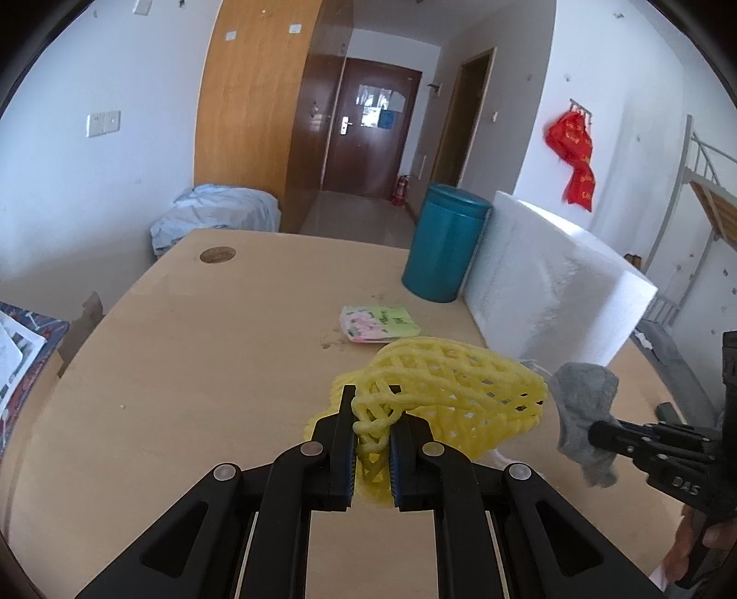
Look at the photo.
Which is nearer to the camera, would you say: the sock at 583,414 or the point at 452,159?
The sock at 583,414.
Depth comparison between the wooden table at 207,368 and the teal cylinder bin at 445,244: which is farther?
The teal cylinder bin.
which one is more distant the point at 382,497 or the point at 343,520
The point at 343,520.
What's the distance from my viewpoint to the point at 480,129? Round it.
66 in.
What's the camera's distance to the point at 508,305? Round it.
11 in.
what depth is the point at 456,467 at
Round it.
3 in.
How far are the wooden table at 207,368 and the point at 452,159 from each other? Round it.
114 in.
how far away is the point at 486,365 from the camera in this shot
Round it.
4 in.
